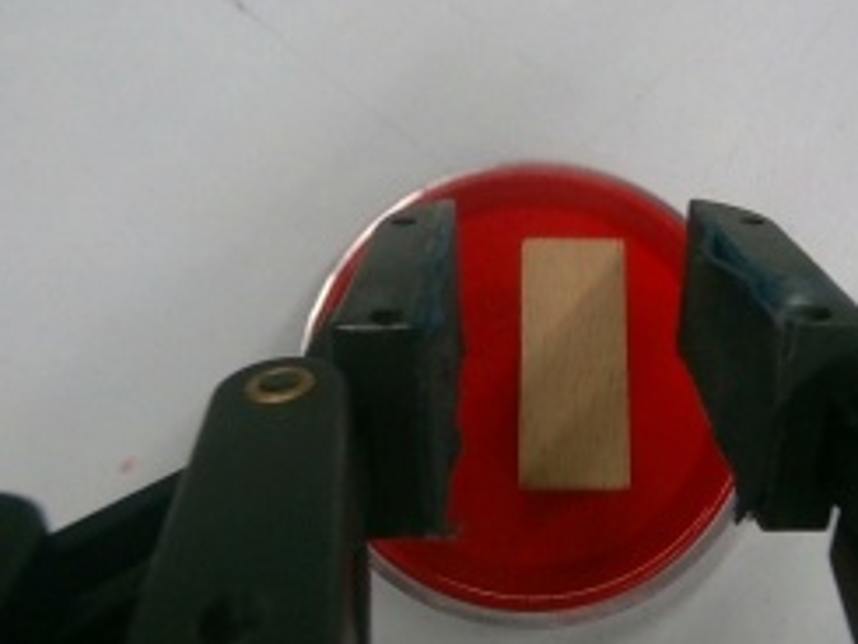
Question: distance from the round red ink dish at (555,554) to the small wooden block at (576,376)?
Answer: It comes to 3.8 centimeters.

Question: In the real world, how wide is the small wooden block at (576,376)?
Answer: 1.4 centimeters wide.

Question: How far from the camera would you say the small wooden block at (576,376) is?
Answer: 9.9 centimeters.

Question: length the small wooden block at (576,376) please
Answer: close to 3.3 centimeters

